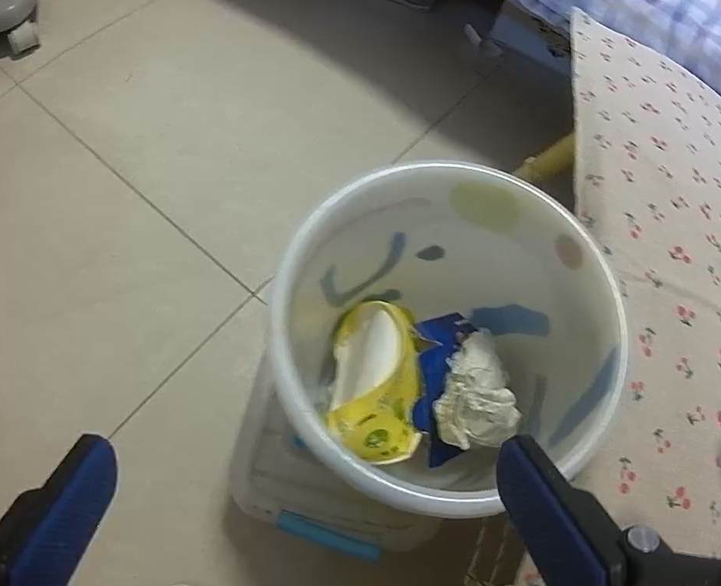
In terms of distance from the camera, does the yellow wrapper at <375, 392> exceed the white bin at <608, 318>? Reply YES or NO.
YES
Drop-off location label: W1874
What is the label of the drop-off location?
It is W1874.
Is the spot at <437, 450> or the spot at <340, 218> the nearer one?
the spot at <340, 218>
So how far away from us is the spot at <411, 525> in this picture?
35.5 centimeters
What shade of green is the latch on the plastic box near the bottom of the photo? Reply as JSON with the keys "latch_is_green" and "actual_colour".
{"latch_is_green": false, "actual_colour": "light blue"}
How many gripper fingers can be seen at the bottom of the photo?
Two gripper fingers can be seen.
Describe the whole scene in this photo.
A round, whitish bin with coloured marks on its sides holds a few bits of rubbish, including yellow packaging, something blue and a crumpled white piece. It is seen from above, with a lidded plastic box low down beside it on a pale tiled floor. Patterned fabric hangs along the right side.
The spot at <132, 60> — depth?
66.4 centimeters
